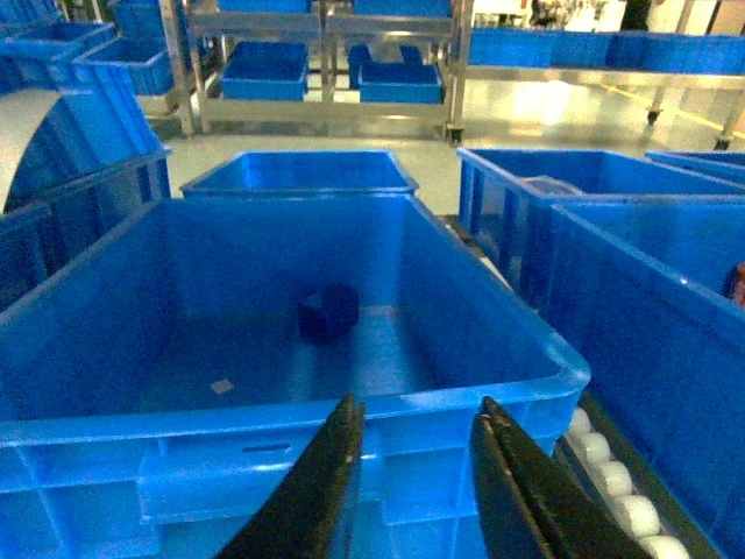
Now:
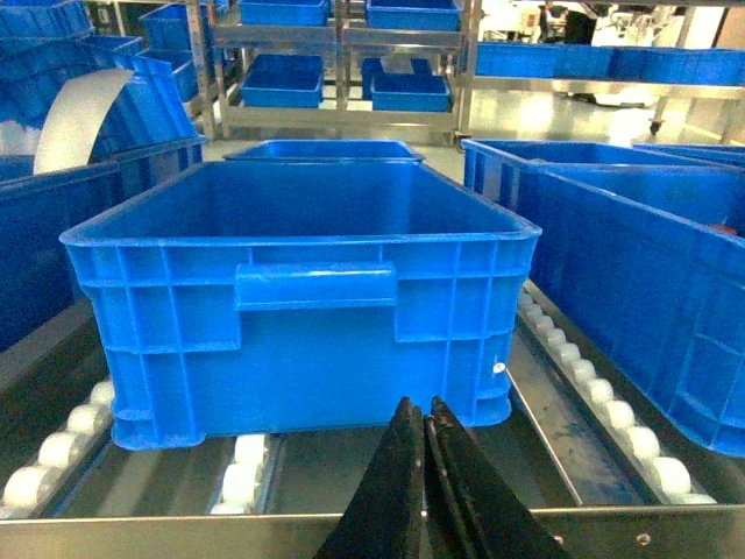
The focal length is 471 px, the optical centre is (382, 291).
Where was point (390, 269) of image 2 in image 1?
[373, 453]
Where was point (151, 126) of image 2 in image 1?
[101, 146]
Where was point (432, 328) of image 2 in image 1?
[434, 504]
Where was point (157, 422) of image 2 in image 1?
out of view
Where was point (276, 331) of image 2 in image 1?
[212, 525]
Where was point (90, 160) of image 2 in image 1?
[7, 207]
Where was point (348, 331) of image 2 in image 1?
hidden
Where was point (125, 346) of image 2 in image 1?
out of view
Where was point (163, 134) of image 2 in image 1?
[116, 153]
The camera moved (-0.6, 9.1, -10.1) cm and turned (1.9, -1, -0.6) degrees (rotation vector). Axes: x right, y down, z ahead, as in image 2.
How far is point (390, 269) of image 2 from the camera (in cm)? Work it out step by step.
In image 1: (373, 453)
Lens distortion: small
Without the rotation = (373, 453) rotated by (-1.9, 1, 0.6) degrees = (379, 471)
Shift in y = 471 - 269 = 202 px
Pixels from centre = 471 - 291 = 180 px
Depth = (focal length * move down - pixels from centre * move ahead) / shift = (471 * 9.1 - 180 * (-10.1)) / 202 = (4286.1 - (-1818)) / 202 = 6104.1 / 202 = 30.2 cm
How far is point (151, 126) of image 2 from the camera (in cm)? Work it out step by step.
In image 1: (101, 146)
Lens distortion: small
Without the rotation = (101, 146) rotated by (-1.9, 1, 0.6) degrees = (116, 161)
Shift in x = 116 - 151 = -35 px
Pixels from centre = 116 - 382 = -266 px
Depth = (focal length * move right - pixels from centre * move ahead) / shift = (471 * (-0.6) - (-266) * (-10.1)) / (-35) = (-282.6 - 2686.6) / (-35) = -2969.2 / (-35) = 84.8 cm
